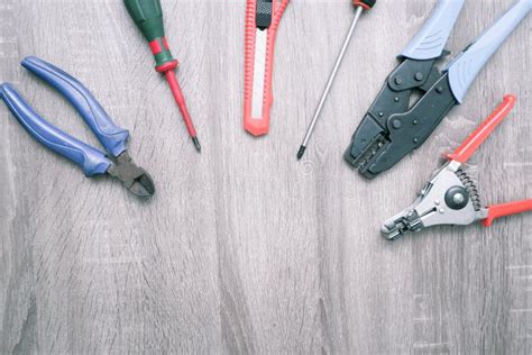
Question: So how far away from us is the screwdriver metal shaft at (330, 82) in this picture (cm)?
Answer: 69.9

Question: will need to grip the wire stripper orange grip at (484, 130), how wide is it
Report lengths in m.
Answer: 0.011

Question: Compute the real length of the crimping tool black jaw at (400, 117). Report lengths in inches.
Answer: 4.1

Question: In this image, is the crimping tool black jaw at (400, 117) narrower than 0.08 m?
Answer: yes

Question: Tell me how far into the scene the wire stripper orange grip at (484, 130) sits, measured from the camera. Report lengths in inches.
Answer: 27.4

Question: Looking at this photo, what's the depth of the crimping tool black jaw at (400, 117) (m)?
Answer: 0.693

